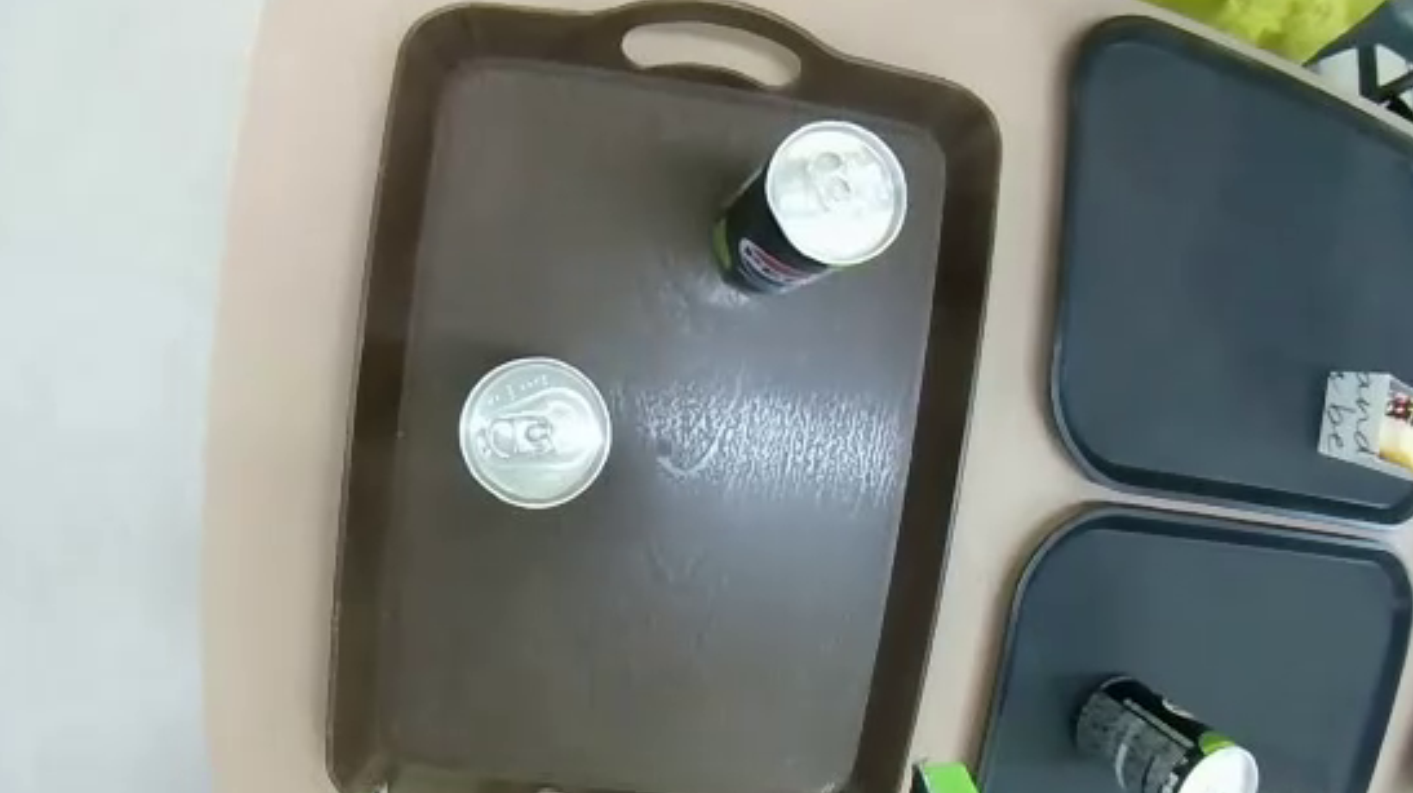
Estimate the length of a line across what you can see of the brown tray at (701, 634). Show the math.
Physical size ≈ 28.6 cm
Edges: (358, 397), (958, 474)
Apparent size = √((958 - 358)² + (474 - 397)²) = 605 px
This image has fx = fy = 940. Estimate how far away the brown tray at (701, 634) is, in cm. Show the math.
Depth = focal length × physical size / apparent size = 940 × 28.6 / 605 = 44.4 cm
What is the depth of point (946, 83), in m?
0.400
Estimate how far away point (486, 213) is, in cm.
42.2
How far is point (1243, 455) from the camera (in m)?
0.464
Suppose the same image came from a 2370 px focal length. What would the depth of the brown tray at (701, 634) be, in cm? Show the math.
Depth = focal length × physical size / apparent size = 2370 × 28.6 / 605 = 112.0 cm
